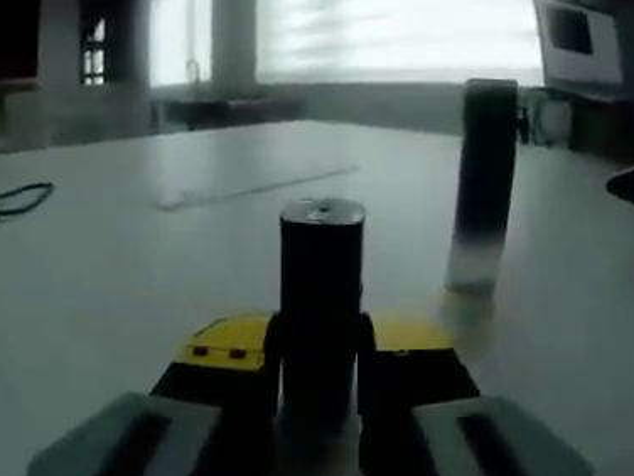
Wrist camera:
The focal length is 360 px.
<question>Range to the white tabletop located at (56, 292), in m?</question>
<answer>0.197 m.</answer>
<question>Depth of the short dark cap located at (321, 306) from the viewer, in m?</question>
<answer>0.102 m.</answer>
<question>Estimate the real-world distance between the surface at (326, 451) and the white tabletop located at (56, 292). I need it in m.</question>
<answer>0.199 m.</answer>
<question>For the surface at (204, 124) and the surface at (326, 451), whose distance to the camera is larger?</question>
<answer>The surface at (204, 124).</answer>
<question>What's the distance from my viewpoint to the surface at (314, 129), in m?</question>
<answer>0.995 m.</answer>
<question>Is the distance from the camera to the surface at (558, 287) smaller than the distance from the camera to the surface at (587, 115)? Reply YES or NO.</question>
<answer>YES.</answer>
